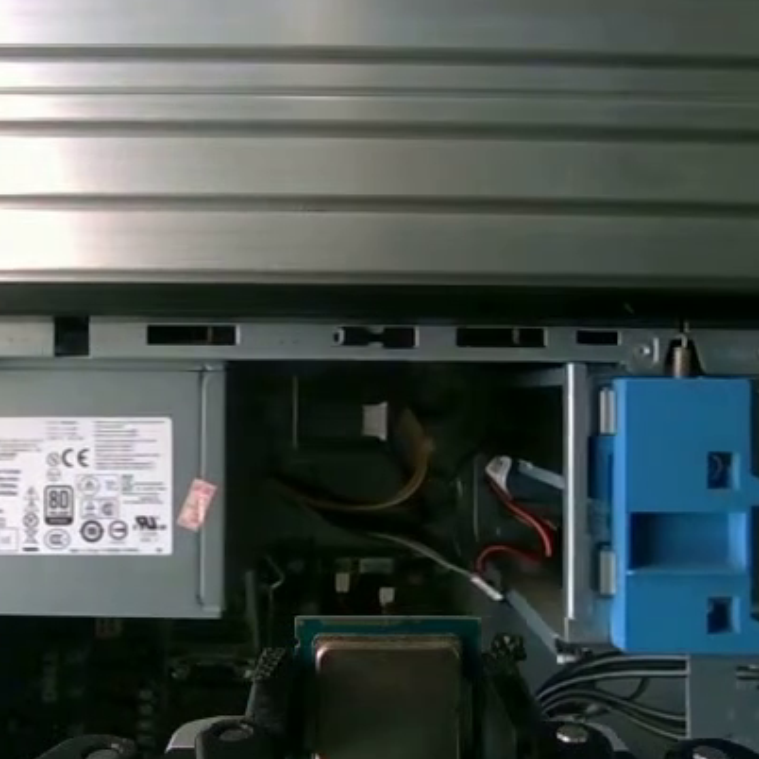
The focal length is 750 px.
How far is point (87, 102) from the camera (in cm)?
39.4
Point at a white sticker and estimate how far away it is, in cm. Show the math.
Location: (16, 484)
Opposite edges: (49, 420), (49, 554)
Size in the image = 554 − 420 = 134 px
Actual size ≈ 4.2 cm
Distance from the camera = focal length × actual size ÷ size in the image = 750 × 4.2 ÷ 134 = 23.5 cm
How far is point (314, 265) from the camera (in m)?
0.391
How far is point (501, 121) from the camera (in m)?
0.393
